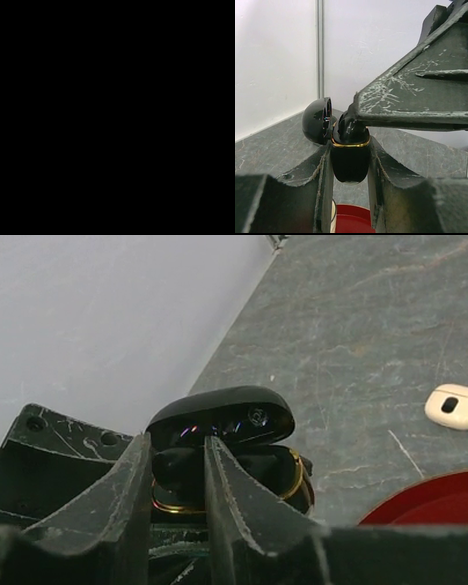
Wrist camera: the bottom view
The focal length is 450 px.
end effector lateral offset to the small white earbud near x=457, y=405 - Right 10.7 inches.
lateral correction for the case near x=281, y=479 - Right 1.3 inches.
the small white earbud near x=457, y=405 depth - 17.5 inches.
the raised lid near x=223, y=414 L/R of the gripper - Right.
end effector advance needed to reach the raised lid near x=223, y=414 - 0.4 inches.
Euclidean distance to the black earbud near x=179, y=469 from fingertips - 0.3 inches.
